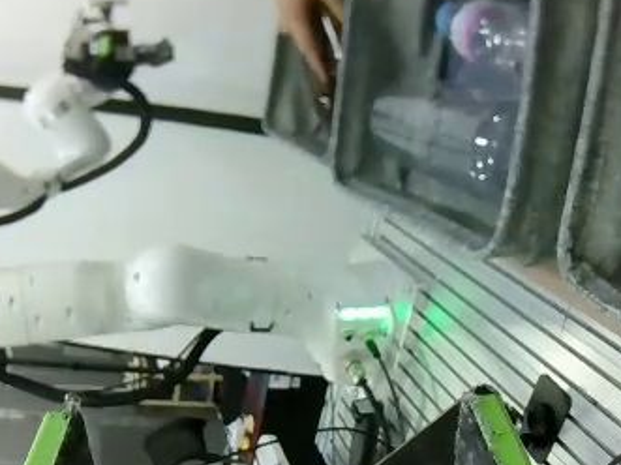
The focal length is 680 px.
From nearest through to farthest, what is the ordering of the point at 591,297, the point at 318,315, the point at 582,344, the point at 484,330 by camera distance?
the point at 591,297 < the point at 582,344 < the point at 484,330 < the point at 318,315

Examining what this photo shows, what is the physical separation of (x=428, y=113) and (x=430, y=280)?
1.426ft

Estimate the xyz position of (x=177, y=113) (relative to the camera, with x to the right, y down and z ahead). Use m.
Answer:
(-0.267, -0.241, 1.355)

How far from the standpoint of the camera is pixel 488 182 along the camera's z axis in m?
0.48

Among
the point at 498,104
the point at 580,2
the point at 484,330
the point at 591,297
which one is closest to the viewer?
the point at 591,297

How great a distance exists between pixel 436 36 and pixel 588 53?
0.925 feet

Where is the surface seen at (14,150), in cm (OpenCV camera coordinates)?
(-62.4, -17.3, 135.3)

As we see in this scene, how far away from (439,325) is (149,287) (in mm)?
382

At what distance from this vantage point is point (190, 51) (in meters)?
1.33

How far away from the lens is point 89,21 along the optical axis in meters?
1.04

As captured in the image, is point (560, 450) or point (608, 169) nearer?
point (608, 169)

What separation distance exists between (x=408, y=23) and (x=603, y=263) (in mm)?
386

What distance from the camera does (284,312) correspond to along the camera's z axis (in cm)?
96.8

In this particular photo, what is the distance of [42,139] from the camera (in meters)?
1.34

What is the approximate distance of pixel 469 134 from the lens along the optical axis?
474 mm

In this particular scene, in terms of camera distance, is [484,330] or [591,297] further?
[484,330]

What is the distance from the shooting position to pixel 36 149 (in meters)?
1.36

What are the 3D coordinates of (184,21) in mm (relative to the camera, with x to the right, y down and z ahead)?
(-246, -421, 1311)

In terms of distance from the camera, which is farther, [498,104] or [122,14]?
[122,14]

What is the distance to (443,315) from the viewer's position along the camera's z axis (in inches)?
34.74

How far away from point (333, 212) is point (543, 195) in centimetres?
115.7

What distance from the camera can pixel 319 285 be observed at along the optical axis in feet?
3.22

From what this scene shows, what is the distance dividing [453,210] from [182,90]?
93.6 cm
